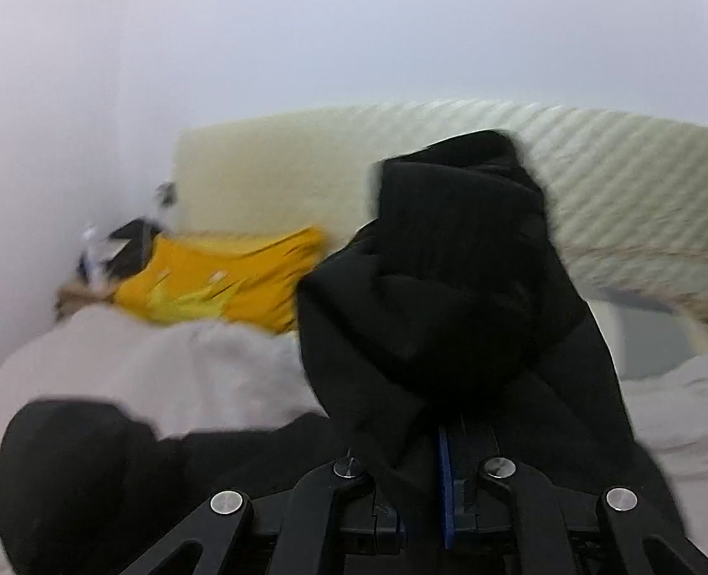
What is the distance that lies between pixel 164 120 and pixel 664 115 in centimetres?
160.5

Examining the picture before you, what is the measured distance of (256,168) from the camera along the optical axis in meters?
1.07

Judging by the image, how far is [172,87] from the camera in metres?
1.20

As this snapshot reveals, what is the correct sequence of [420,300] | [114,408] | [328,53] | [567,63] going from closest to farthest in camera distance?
1. [420,300]
2. [114,408]
3. [567,63]
4. [328,53]

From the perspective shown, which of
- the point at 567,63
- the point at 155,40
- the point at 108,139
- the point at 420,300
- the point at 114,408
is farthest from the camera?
the point at 108,139

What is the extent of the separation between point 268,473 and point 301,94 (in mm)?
1001

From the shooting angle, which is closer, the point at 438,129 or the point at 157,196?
the point at 438,129

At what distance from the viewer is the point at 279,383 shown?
0.57 m

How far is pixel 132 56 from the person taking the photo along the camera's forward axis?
48.32 inches

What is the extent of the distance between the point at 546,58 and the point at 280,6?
79.4cm

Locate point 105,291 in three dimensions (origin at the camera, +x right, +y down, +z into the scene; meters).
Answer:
(-0.797, 0.013, 1.074)

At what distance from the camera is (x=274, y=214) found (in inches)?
42.67

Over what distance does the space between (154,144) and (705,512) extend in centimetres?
176.7

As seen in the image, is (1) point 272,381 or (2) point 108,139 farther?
(2) point 108,139

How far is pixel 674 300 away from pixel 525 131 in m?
0.58

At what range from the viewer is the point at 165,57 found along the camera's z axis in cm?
117.6

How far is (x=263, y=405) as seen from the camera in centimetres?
54.7

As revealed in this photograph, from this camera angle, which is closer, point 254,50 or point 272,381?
point 272,381

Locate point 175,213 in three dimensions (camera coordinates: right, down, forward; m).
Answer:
(-0.613, -0.244, 1.228)

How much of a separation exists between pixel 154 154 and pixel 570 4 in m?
1.46

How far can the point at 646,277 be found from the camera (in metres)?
0.77

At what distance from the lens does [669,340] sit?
532 millimetres

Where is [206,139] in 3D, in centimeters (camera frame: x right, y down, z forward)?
(-47.1, -45.1, 111.1)
